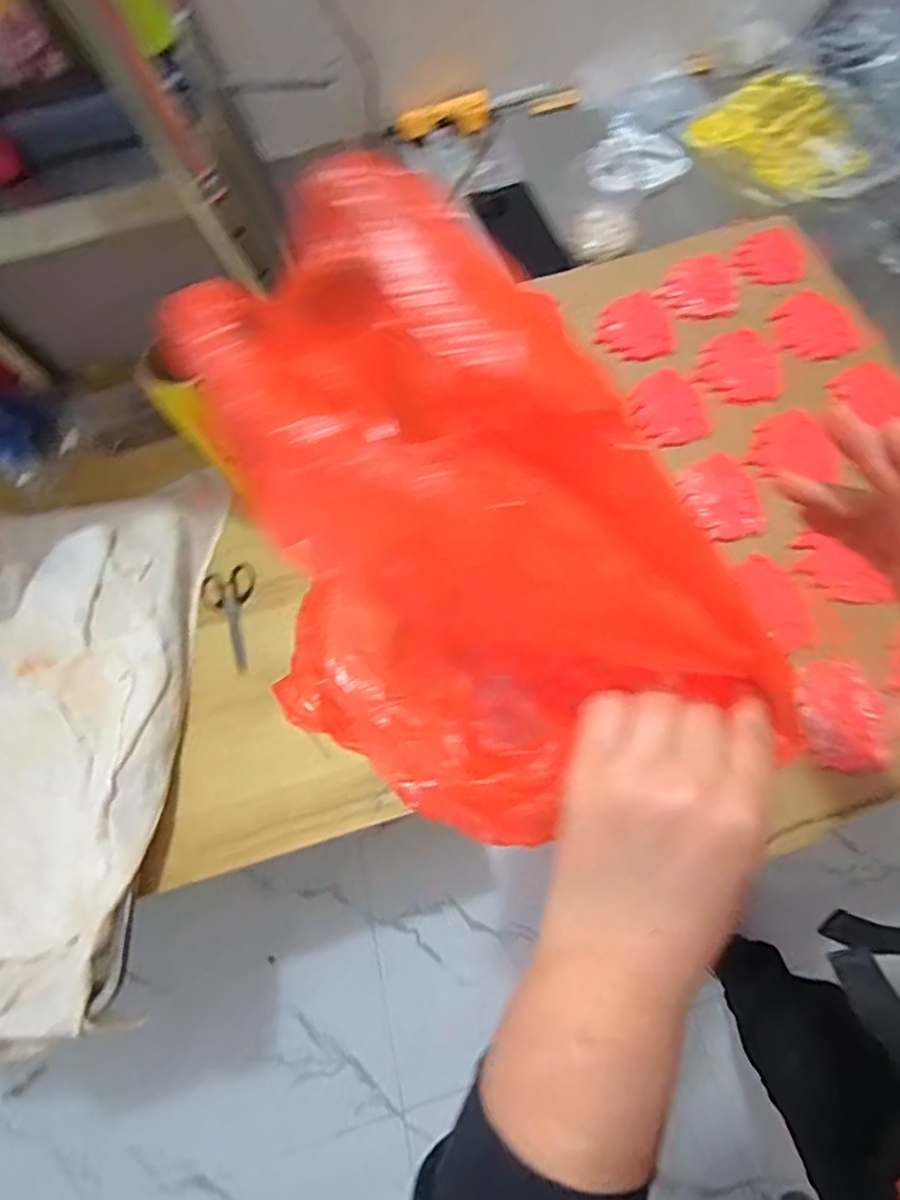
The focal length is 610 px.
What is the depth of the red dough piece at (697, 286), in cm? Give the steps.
Opposite edges: (656, 292), (739, 292)
Physical size ≈ 8.9 cm
Apparent size = 739 - 656 = 83 px
Distance = focal length · physical size / apparent size = 610 · 8.9 / 83 = 65.4 cm
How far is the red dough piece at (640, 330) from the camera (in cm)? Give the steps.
Opposite edges: (594, 333), (676, 333)
Physical size ≈ 8.6 cm
Apparent size = 676 - 594 = 82 px
Distance = focal length · physical size / apparent size = 610 · 8.6 / 82 = 64.0 cm
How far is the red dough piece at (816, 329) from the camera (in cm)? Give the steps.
Opposite edges: (773, 333), (863, 333)
Physical size ≈ 9.2 cm
Apparent size = 863 - 773 = 90 px
Distance = focal length · physical size / apparent size = 610 · 9.2 / 90 = 62.4 cm
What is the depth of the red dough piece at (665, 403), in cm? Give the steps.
Opposite edges: (655, 371), (685, 445)
Physical size ≈ 7.8 cm
Apparent size = √((685 - 655)² + (445 - 371)²) = 80 px
Distance = focal length · physical size / apparent size = 610 · 7.8 / 80 = 59.5 cm
